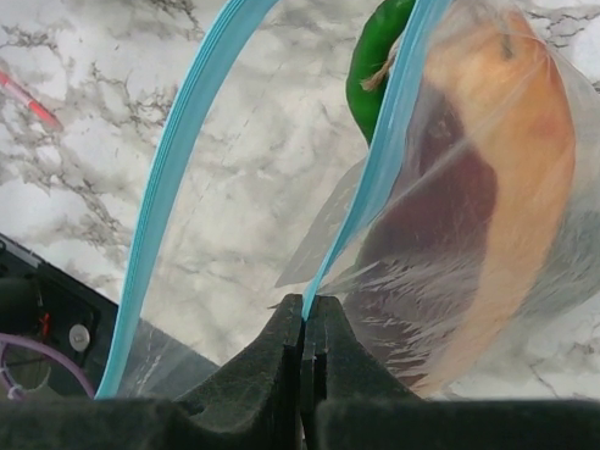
Check if the spot at (68, 168) is closer to camera than the spot at (294, 228). -> no
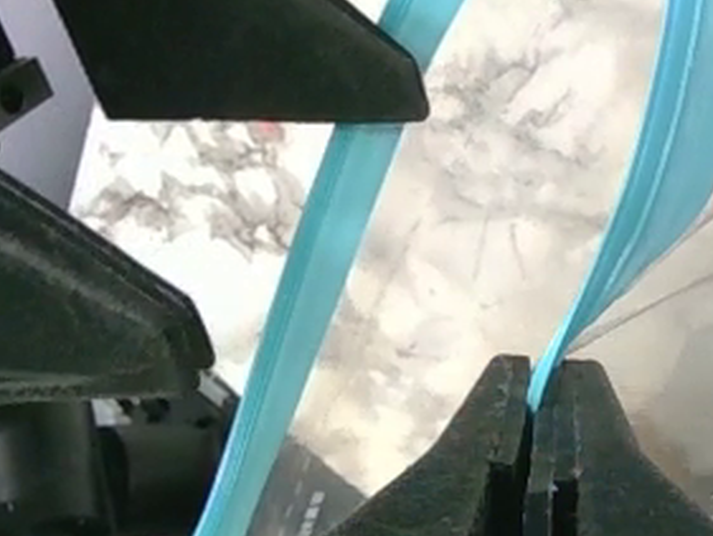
Check if the spot at (511, 367) is closer to camera than the spot at (430, 11). -> yes
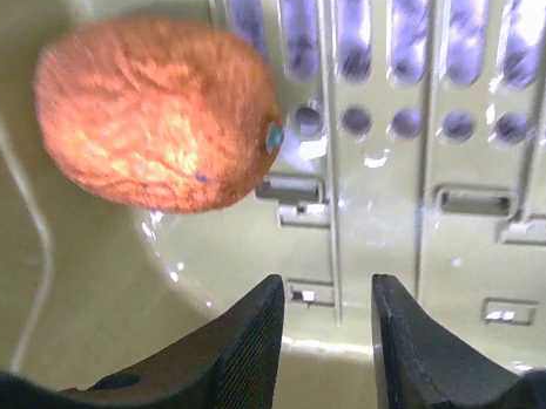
Check if the spot at (167, 295) is closer to camera than the spot at (451, 342). -> no
